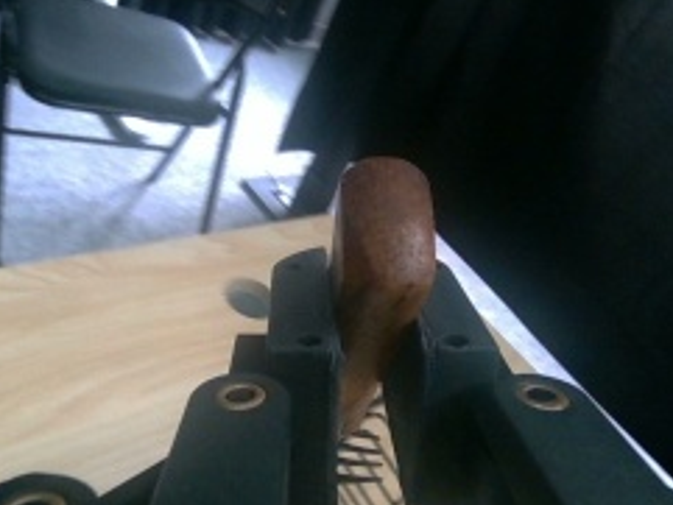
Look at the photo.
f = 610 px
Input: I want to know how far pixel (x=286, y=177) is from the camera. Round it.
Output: Roughly 1.9 m from the viewpoint.
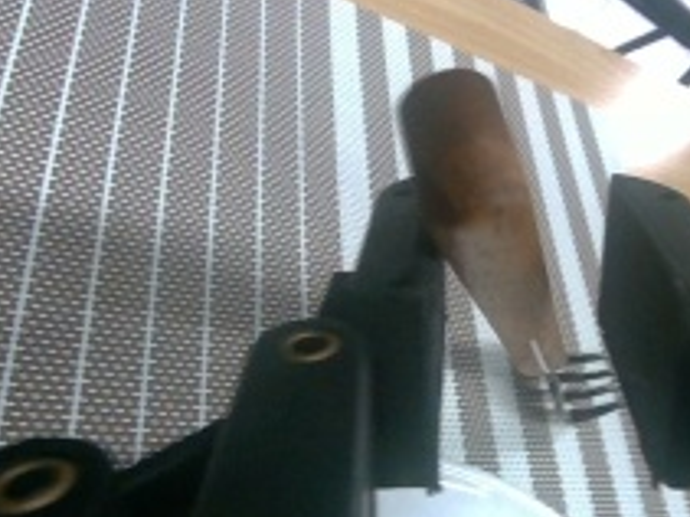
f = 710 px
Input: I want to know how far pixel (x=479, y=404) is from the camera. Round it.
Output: Roughly 0.2 m from the viewpoint.
